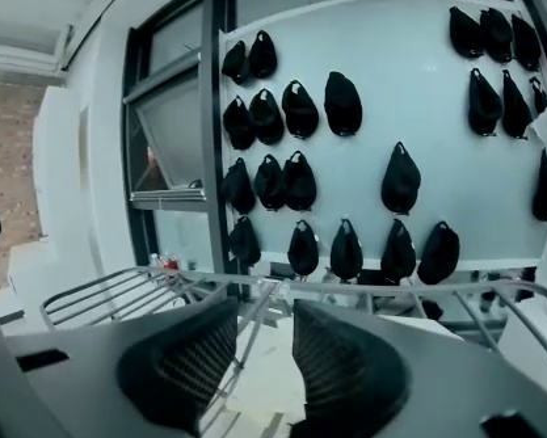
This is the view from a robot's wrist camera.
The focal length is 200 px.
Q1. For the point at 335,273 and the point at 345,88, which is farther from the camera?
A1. The point at 335,273

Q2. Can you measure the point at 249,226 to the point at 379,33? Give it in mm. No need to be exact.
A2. 1097 mm

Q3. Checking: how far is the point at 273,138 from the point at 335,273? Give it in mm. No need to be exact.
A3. 678 mm

